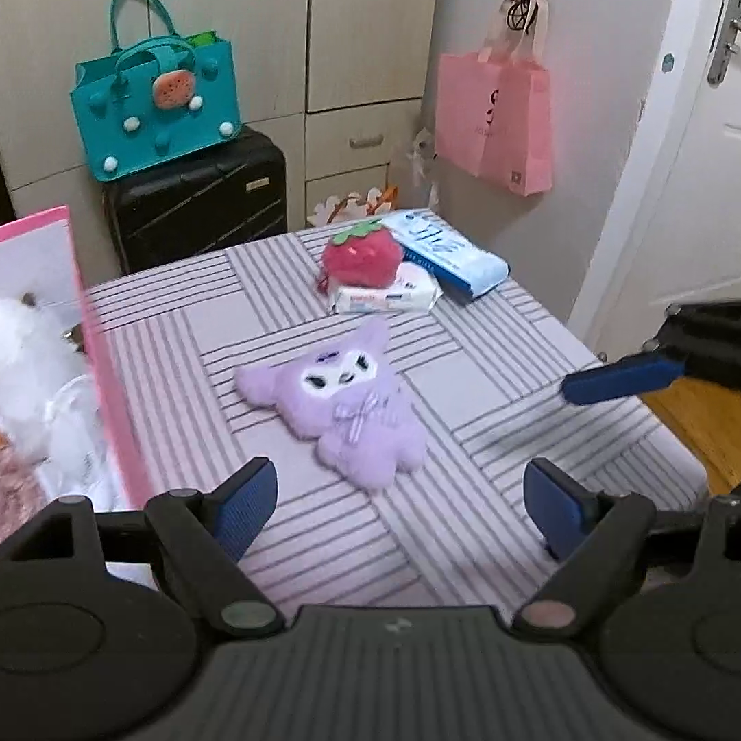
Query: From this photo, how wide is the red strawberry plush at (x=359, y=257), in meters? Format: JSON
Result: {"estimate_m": 0.058}
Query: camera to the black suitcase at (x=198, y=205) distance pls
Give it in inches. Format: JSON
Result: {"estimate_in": 33.0}
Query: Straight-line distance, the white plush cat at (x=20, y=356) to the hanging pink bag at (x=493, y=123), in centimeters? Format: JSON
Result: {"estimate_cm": 94.8}
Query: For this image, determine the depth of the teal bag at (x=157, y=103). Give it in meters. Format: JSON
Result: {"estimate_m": 0.698}
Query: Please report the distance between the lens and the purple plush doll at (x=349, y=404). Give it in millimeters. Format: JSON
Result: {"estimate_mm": 287}
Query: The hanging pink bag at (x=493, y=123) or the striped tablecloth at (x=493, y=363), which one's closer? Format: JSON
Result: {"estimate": "striped tablecloth"}
